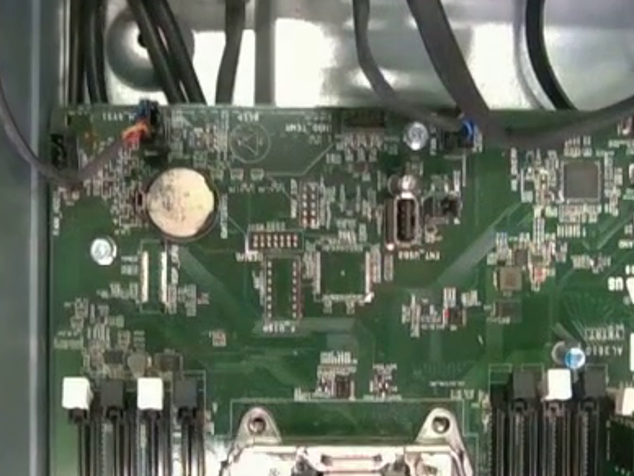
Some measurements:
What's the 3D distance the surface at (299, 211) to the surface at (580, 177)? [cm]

Straight line: 8.9cm.

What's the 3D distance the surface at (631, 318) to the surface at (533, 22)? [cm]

Straight line: 9.9cm.

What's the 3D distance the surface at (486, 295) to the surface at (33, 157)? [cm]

Straight line: 13.6cm.

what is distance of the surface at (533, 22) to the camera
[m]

It's 0.213m away.

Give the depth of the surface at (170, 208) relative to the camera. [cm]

19.0cm from the camera.

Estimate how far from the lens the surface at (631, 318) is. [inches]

It's roughly 8.0in from the lens.

